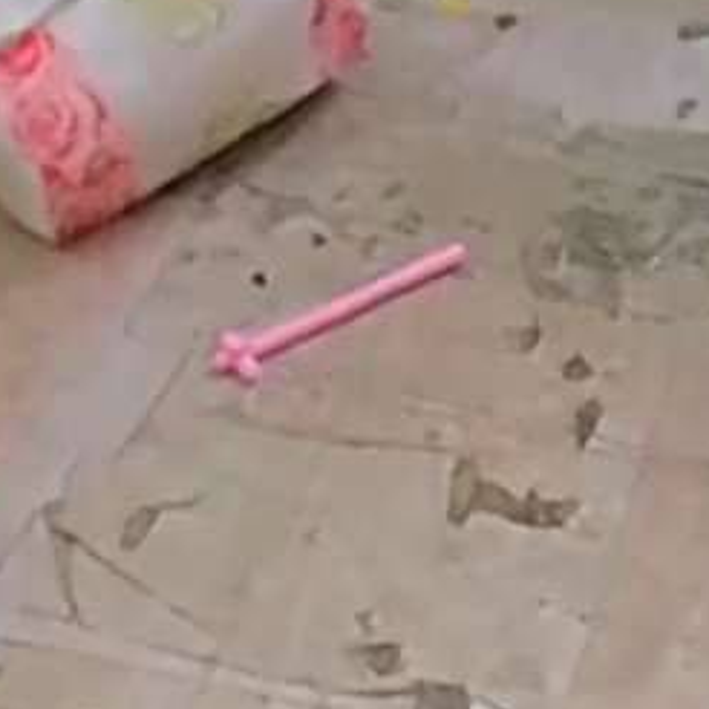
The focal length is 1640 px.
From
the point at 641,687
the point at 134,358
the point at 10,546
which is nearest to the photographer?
the point at 641,687

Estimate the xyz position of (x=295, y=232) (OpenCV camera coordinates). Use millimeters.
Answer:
(-19, -40, 535)

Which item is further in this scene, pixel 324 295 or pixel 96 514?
pixel 324 295

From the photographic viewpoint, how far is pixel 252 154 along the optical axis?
569 millimetres

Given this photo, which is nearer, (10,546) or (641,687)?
(641,687)

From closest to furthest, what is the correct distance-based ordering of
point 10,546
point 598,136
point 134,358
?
point 10,546
point 134,358
point 598,136

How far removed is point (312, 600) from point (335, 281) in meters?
0.123

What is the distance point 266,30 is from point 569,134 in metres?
0.112

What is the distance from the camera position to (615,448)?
456 mm

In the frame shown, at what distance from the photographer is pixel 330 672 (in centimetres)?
41.1

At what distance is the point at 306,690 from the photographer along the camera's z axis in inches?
16.07

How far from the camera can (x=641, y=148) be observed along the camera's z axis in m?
0.553

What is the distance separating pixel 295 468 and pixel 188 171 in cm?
13.7

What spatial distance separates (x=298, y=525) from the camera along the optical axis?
0.444 m

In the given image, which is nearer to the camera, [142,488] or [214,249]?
[142,488]

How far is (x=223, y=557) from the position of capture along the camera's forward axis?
440mm

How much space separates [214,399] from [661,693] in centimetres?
15.8

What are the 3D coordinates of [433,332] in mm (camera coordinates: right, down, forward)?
(24, -7, 494)

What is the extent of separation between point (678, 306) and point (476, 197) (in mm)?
81

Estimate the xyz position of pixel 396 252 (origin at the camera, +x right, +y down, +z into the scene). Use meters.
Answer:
(0.013, -0.032, 0.522)

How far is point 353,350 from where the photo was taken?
490 millimetres

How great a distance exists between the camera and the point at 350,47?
22.55 inches
